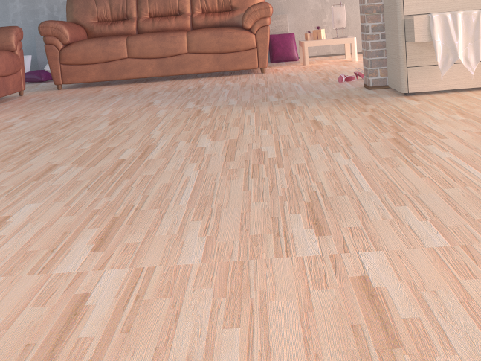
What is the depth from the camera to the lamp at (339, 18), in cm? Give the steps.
Opposite edges: (341, 3), (344, 36)
Real span across the line of sight ≈ 34.9 cm
Span in pixels = √((344 − 341)² + (36 − 3)²) = 33 px
Focal length ≈ 660 px
Depth = focal length × real span ÷ span in pixels = 660 × 34.9 ÷ 33 = 698.0 cm
